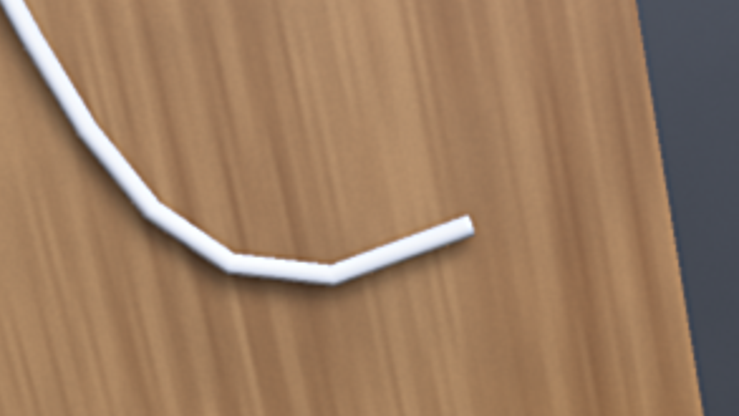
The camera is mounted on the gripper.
As far as I can tell, the spot at pixel (x=699, y=200) is 9.1 inches from the camera.
The distance between the lens and the spot at pixel (x=258, y=1) is 8.7 inches.
From where the picture was taken, the spot at pixel (x=238, y=265) is about 8.8 inches away.
The camera is separated from the spot at pixel (x=210, y=412) by 9.1 inches.
The distance between the lens and the spot at pixel (x=702, y=260) is 9.2 inches.
